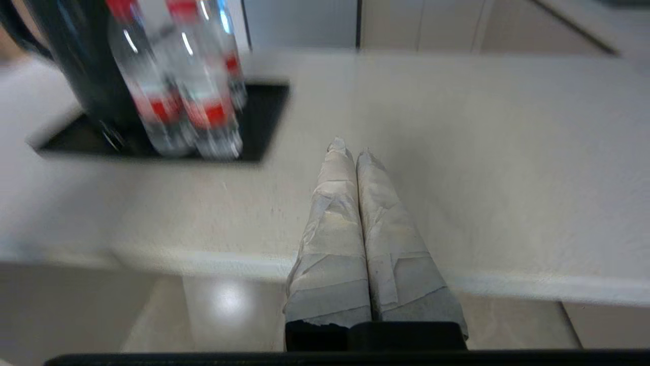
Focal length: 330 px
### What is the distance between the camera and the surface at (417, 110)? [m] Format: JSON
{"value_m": 0.545}

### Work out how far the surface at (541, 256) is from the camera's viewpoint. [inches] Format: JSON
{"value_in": 13.7}

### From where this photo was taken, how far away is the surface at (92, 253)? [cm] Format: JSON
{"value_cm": 37.0}

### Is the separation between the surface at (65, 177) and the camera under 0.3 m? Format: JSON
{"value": false}

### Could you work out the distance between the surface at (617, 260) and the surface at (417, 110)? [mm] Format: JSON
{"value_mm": 328}

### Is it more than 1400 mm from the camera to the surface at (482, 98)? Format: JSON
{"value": false}

